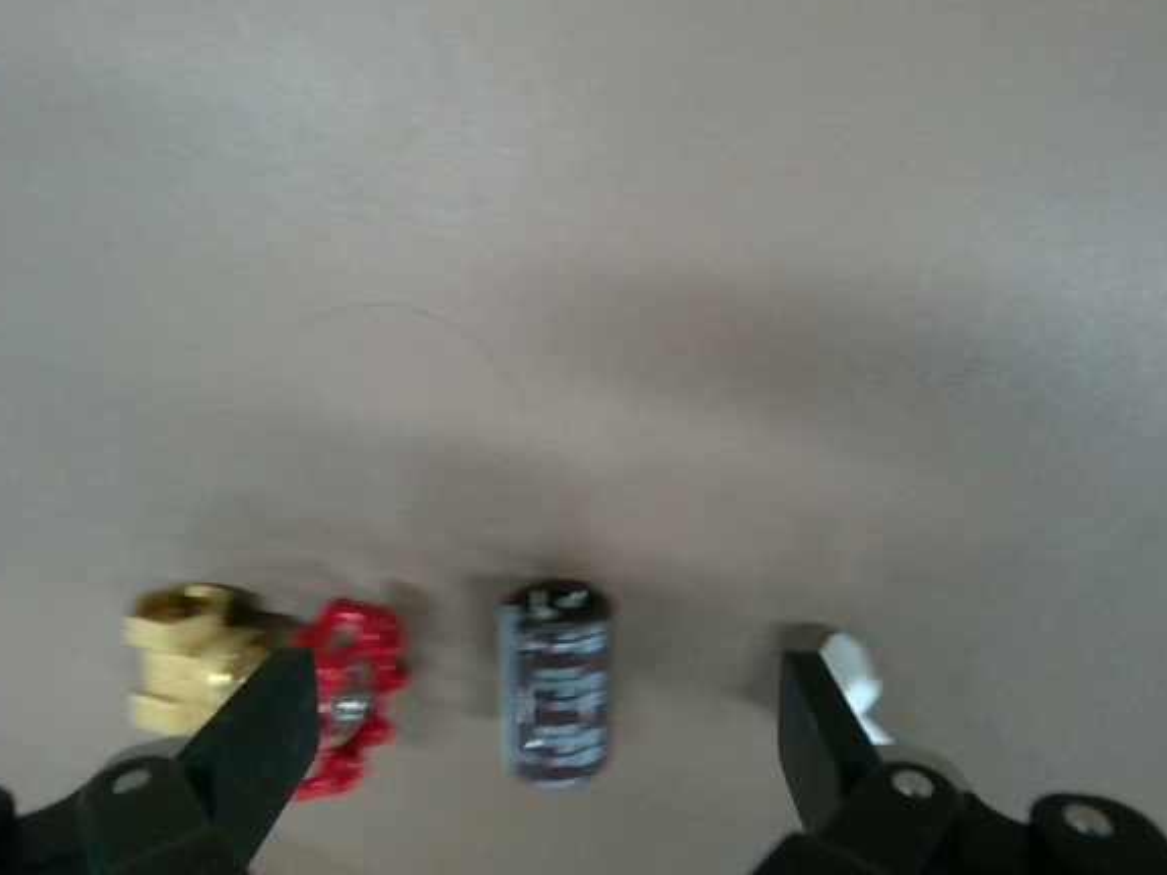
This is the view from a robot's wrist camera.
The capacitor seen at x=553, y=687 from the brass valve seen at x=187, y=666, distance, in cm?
9.9 cm
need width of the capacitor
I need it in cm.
2.9 cm
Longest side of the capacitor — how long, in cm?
5.3 cm
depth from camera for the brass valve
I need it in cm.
20.9 cm
